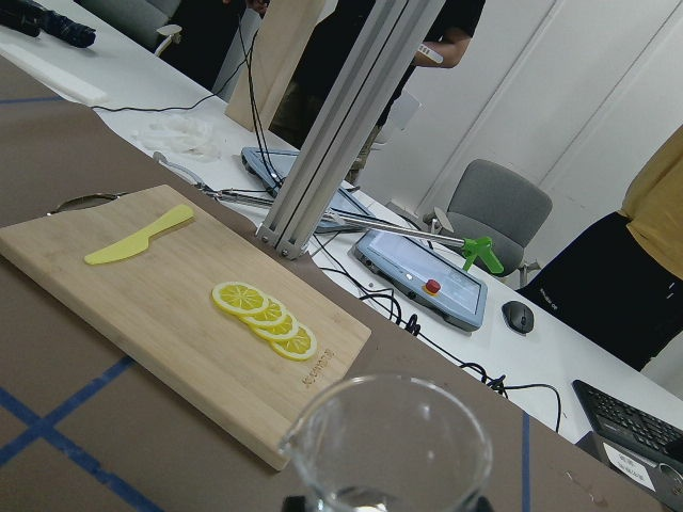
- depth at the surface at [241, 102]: 1.30 metres
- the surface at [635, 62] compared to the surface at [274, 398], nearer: the surface at [274, 398]
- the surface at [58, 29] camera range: 1.16 metres
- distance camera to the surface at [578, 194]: 2.35 metres
